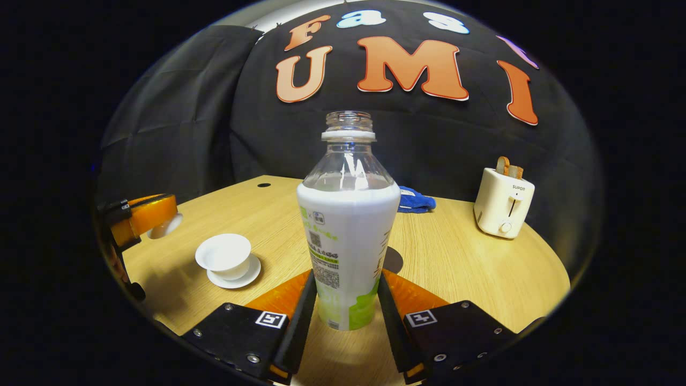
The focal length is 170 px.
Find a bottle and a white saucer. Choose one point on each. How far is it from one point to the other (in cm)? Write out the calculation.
Bottle: at (349, 191), depth ≈ 7.7 cm
White saucer: at (246, 279), depth ≈ 18.4 cm
Gap in the image plane ≈ 19.0 cm
Depth gap = 18.4 − 7.7 = 10.7 cm
Distance = √(gap in the image plane² + depth gap²) = √(19.0² + 10.7²) = 21.8 cm
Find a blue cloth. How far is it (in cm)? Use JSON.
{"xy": [418, 202], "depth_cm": 43.6}
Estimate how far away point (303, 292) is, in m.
0.10
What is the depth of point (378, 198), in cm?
7.8
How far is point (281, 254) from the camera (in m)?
0.26
